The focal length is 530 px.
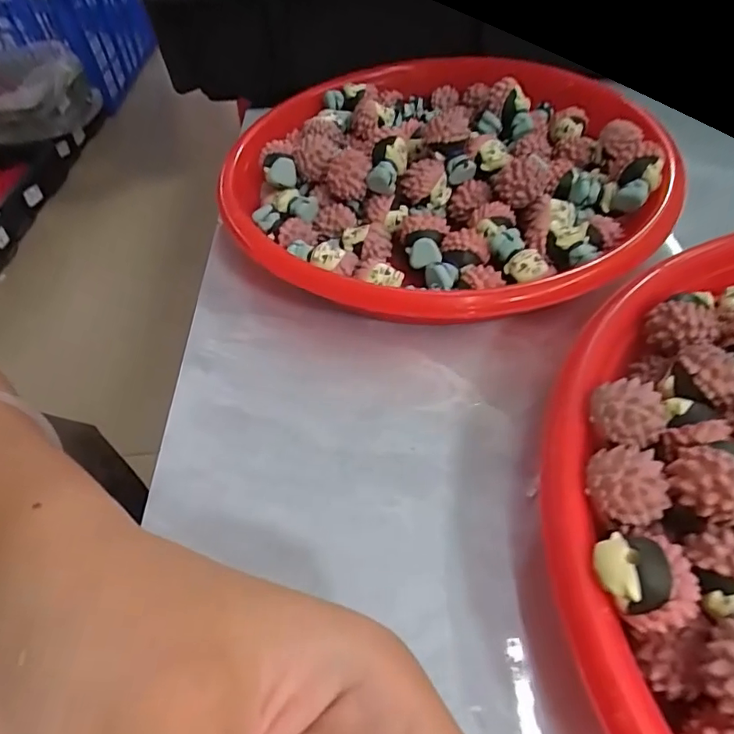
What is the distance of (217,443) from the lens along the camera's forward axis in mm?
181

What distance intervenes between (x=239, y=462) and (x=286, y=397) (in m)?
0.029

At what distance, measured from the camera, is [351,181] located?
0.736ft

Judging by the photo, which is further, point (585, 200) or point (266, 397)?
point (585, 200)

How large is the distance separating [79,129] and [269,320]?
2.486m

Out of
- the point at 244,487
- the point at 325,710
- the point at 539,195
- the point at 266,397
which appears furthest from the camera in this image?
the point at 539,195

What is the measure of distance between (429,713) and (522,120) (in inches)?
10.11

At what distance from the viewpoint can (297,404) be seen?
0.626 feet

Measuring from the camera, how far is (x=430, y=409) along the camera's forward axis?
0.185 m

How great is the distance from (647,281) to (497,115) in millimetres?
132

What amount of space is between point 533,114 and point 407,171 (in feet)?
0.296

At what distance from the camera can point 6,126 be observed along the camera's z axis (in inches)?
80.13

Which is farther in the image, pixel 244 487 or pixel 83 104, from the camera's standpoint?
pixel 83 104

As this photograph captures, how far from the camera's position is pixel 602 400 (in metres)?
0.142

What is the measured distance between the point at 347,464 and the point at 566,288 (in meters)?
0.095

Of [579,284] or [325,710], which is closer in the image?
[325,710]

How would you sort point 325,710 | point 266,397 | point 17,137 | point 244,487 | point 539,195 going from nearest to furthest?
point 325,710 < point 244,487 < point 266,397 < point 539,195 < point 17,137

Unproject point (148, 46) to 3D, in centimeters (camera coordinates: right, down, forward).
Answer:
(-92.2, -135.4, 225.8)

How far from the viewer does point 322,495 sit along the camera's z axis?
0.555 ft

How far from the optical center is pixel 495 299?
179mm

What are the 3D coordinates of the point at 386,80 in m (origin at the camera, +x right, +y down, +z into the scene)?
(0.011, -0.163, 0.304)

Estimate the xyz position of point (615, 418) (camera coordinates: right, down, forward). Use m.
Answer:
(0.064, 0.013, 0.138)

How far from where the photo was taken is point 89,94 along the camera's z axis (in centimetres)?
212.7
